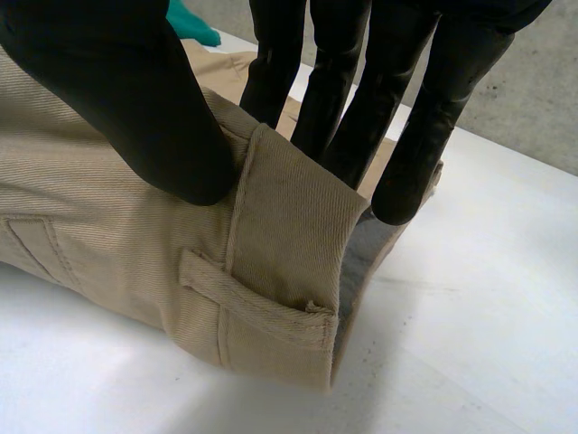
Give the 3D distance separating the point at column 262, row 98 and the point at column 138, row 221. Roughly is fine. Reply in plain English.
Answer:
Measured in 3D, the distance from the point at column 262, row 98 to the point at column 138, row 221 is 7 centimeters.
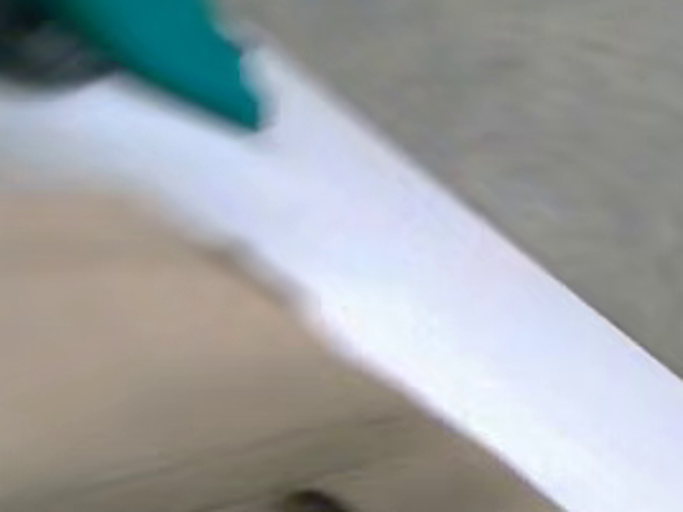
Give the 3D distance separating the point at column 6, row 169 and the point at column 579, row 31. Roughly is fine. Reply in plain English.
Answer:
Measured in 3D, the distance from the point at column 6, row 169 to the point at column 579, row 31 is 39 centimeters.
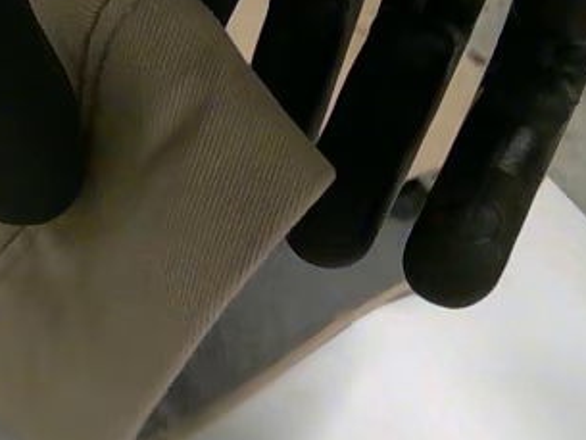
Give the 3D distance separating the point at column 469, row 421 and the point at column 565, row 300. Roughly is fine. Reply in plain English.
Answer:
Measured in 3D, the distance from the point at column 469, row 421 to the point at column 565, row 300 is 19 centimeters.
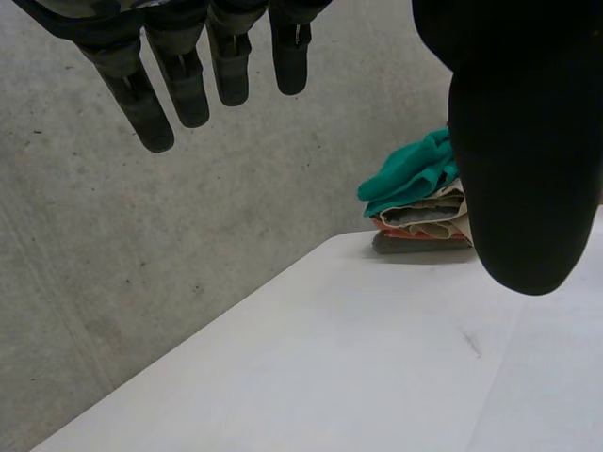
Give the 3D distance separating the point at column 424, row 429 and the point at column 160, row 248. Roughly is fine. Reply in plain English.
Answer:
Measured in 3D, the distance from the point at column 424, row 429 to the point at column 160, row 248 is 54 centimeters.
